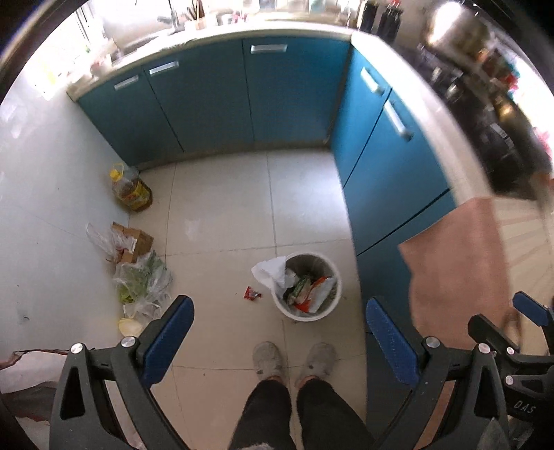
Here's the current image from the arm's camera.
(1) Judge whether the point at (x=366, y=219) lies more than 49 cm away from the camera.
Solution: yes
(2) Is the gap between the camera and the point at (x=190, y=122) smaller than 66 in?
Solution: yes
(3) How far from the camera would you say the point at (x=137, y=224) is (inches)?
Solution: about 42.1 in
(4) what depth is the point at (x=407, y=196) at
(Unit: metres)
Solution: about 0.484 m
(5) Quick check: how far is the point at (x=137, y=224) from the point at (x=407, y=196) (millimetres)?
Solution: about 1321 mm
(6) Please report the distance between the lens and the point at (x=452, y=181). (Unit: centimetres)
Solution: about 30.0 cm
